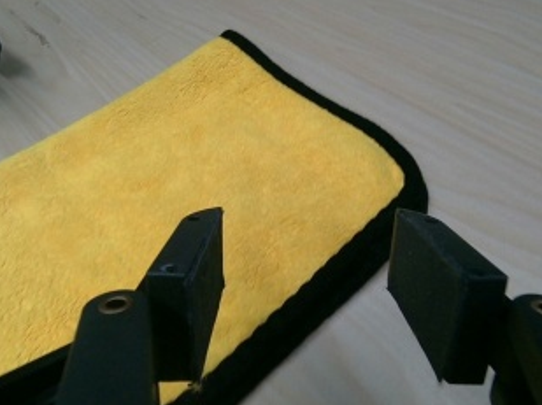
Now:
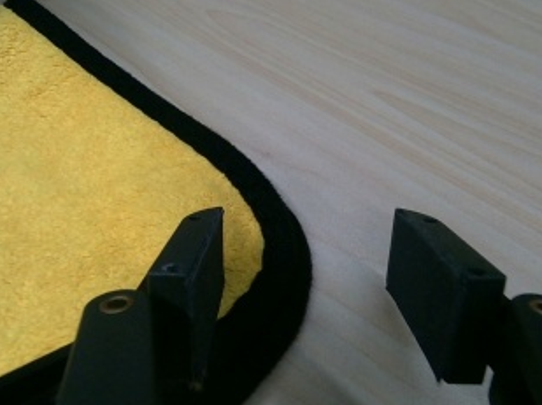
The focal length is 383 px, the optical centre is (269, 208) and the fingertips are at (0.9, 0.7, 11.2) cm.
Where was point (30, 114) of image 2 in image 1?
[239, 103]
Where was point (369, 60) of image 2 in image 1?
[450, 85]
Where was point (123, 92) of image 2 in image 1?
[301, 92]
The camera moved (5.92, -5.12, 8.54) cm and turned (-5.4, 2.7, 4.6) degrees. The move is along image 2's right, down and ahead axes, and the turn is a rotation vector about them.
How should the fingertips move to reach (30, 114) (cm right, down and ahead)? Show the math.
In image 1: (239, 103)
Lens distortion: small
Corrected for the turn = (239, 103) rotated by (5.4, -2.7, -4.6) degrees = (209, 66)
Disparity in x = 209 - 30 = 179 px
Pixels from centre = 209 - 269 = -60 px
Depth = (focal length * move right - pixels from centre * move ahead) / disparity = (383 * 5.92 - (-60) * 8.54) / 179 = (2267.36 - (-512.4)) / 179 = 2779.76 / 179 = 15.5 cm
Right of the camera = (x - centre x) * depth / focal length = (30 - 269) * 15.5 / 383 = -9.7 cm
Down from the camera = (y - centre y) * depth / focal length = (114 - 208) * 15.5 / 383 = -3.8 cm
From the fingertips = (right, down, depth) - fingertips = (-9.7, -3.8, 15.5) - (0.9, 0.7, 11.2) = (-10.6, -4.5, 4.3) cm
Between the fingers? no
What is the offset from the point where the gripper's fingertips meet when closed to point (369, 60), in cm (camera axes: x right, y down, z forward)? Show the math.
In image 1: (450, 85)
Lens distortion: small
Corrected for the turn = (450, 85) rotated by (5.4, -2.7, -4.6) degrees = (423, 33)
Disparity in x = 423 - 369 = 54 px
Pixels from centre = 423 - 269 = 154 px
Depth = (focal length * move right - pixels from centre * move ahead) / disparity = (383 * 5.92 - 154 * 8.54) / 54 = (2267.36 - 1315.16) / 54 = 952.2 / 54 = 17.6 cm
Right of the camera = (x - centre x) * depth / focal length = (369 - 269) * 17.6 / 383 = 4.6 cm
Down from the camera = (y - centre y) * depth / focal length = (60 - 208) * 17.6 / 383 = -6.8 cm
From the fingertips = (right, down, depth) - fingertips = (4.6, -6.8, 17.6) - (0.9, 0.7, 11.2) = (3.7, -7.5, 6.4) cm
Between the fingers? no
